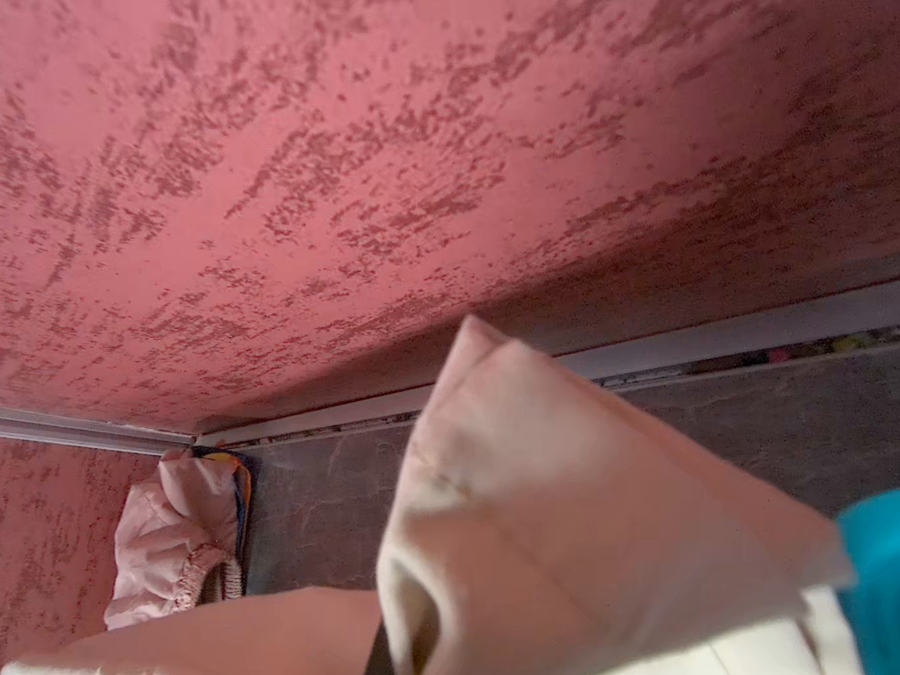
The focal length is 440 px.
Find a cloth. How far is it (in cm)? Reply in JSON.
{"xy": [177, 535], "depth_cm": 54.3}
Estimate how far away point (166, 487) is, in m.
0.559
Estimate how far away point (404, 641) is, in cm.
7.8
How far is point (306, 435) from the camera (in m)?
0.522
